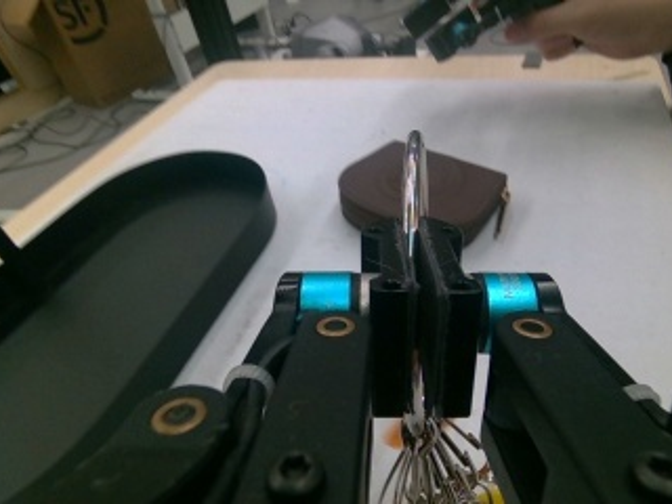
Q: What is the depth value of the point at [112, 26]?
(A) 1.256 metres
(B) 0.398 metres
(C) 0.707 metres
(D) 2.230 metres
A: (D) 2.230 metres
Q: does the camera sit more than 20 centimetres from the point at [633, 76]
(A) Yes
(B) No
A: (A) Yes
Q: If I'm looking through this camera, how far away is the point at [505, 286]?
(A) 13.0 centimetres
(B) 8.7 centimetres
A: (B) 8.7 centimetres
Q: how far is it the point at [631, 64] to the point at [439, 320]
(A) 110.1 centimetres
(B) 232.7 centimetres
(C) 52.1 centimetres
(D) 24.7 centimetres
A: (C) 52.1 centimetres
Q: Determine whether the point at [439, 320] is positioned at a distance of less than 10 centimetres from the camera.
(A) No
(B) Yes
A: (B) Yes
